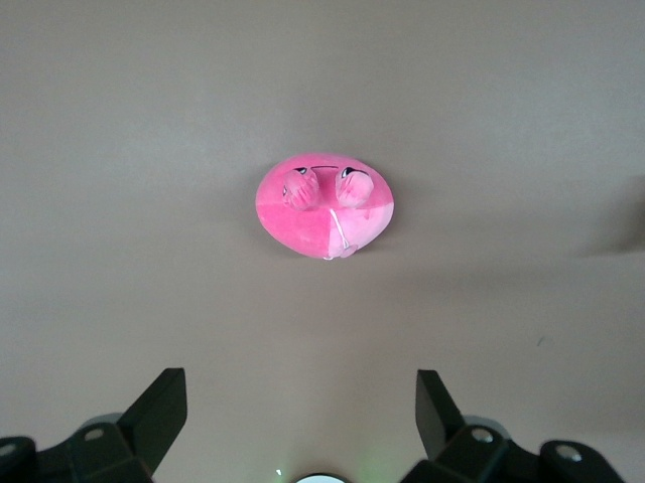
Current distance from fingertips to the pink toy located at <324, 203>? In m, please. roughly 0.341 m
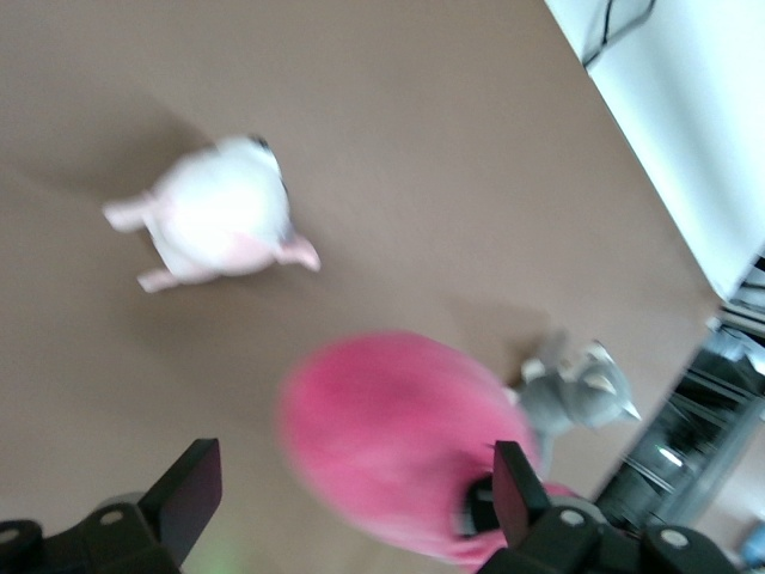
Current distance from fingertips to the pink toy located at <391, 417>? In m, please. roughly 0.047 m
